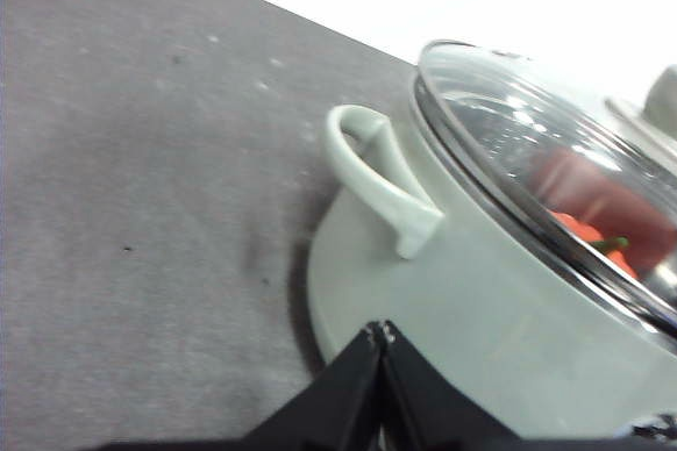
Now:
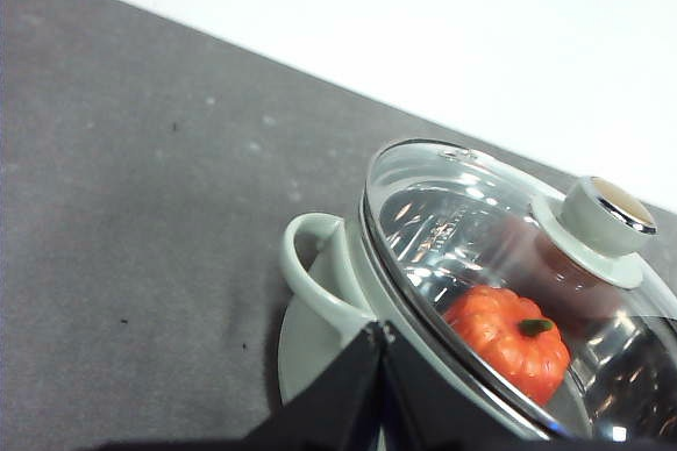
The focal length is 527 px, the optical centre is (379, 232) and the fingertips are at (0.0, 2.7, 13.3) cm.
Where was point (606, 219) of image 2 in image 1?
out of view
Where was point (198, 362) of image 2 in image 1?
[215, 294]
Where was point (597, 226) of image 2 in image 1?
out of view
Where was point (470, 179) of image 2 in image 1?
[516, 102]
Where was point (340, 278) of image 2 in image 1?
[395, 172]
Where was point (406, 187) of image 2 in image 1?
[455, 99]
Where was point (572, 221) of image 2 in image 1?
[661, 114]
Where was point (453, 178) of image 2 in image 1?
[499, 99]
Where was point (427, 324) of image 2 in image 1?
[512, 213]
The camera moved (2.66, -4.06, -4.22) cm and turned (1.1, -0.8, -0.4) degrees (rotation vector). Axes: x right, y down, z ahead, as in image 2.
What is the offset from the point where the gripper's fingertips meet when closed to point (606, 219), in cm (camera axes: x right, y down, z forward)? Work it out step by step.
Match in image 1: out of view, so can't triangulate
Depth by eye ≈ 25.8 cm
Right of the camera = (x - centre x) × depth / focal length = (606 - 379) × 25.8 / 527 = 11.1 cm
Down from the camera = (y - centre y) × depth / focal length = (219 - 232) × 25.8 / 527 = -0.6 cm
Offset = (right, down, depth) - fingertips = (11.1, -0.6, 25.8) - (0.0, 2.7, 13.3) = (11.1, -3.3, 12.5) cm
Between the fingers? no
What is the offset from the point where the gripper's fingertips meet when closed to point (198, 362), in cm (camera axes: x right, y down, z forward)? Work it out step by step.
Match in image 1: (215, 294)
Lens distortion: small
With the camera's turn undone = (215, 294) rotated by (-1.1, 0.8, 0.4) degrees = (222, 303)
Disparity in y = 303 - 362 = -59 px
Pixels from centre = 303 - 232 = 71 px
Depth = (focal length × move down - pixels from centre × move ahead) / disparity = (527 × (-4.06) - 71 × (-4.22)) / (-59) = (-2139.62 - (-299.62)) / (-59) = -1840 / (-59) = 31.2 cm
Right of the camera = (x - centre x) × depth / focal length = (198 - 379) × 31.2 / 527 = -10.7 cm
Down from the camera = (y - centre y) × depth / focal length = (362 - 232) × 31.2 / 527 = 7.7 cm
Offset = (right, down, depth) - fingertips = (-10.7, 7.7, 31.2) - (0.0, 2.7, 13.3) = (-10.7, 5.0, 17.9) cm
Between the fingers? no
